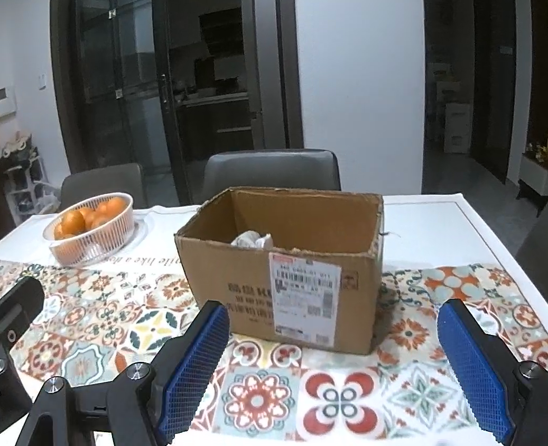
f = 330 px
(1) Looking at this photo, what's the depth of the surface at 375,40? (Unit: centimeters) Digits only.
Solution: 125.6
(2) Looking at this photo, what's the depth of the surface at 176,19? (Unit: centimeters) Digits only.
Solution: 320.4
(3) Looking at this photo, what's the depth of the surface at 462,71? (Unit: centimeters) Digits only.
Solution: 291.5
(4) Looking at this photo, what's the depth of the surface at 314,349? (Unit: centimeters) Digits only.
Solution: 38.8
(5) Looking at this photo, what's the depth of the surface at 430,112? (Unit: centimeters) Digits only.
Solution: 320.5
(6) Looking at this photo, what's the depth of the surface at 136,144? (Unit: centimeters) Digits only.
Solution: 185.3
